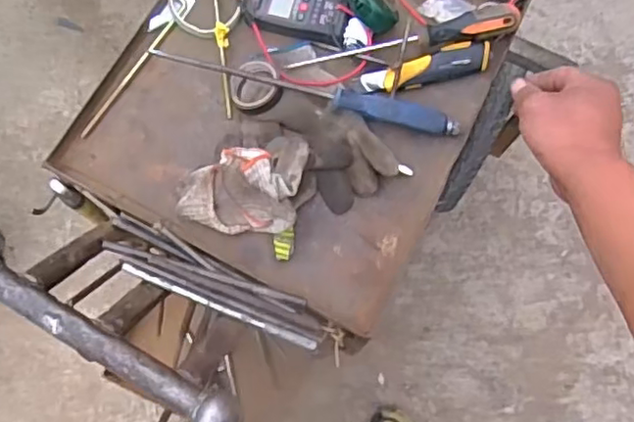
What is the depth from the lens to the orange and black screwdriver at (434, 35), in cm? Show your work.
Edge pixels: (289, 64), (517, 27)
True size parallel to the image plane ≈ 25.0 cm
Size in the image = sqrt((517 - 289)^2 + (64 - 27)^2) = 231 px
Focal length ≈ 630 px
Distance = focal length * true size / size in the image = 630 * 25.0 / 231 = 68.2 cm
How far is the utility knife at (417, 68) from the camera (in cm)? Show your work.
Edge pixels: (359, 84), (490, 52)
True size parallel to the image plane ≈ 14.7 cm
Size in the image = sqrt((490 - 359)^2 + (84 - 52)^2) = 135 px
Distance = focal length * true size / size in the image = 630 * 14.7 / 135 = 68.6 cm
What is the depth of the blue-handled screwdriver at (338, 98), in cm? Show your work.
Edge pixels: (149, 50), (458, 130)
True size parallel to the image plane ≈ 33.6 cm
Size in the image = sqrt((458 - 149)^2 + (130 - 50)^2) = 319 px
Distance = focal length * true size / size in the image = 630 * 33.6 / 319 = 66.4 cm
